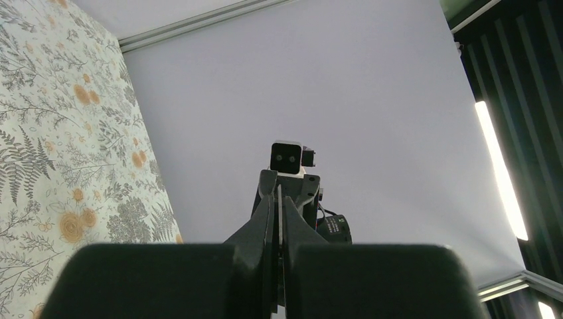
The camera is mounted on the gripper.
Q: Is it more than 20 in from the camera to point (125, 72)?
A: Yes.
Q: Point (27, 228) vs point (155, 24): is the first one farther from the camera?
A: No.
Q: Is point (524, 145) further away from the camera than point (330, 54)?
A: Yes.
Q: From this vantage point, how far off is point (409, 154)? Roughly is fine.
A: 33 in.
Q: Looking at this photo, what's the depth of point (141, 15)? Roughly is fine.
A: 29 in.
Q: Not the pixel distance, the real one: how far is point (409, 154) from point (524, 145)? Roughly is fine.
A: 72 in.
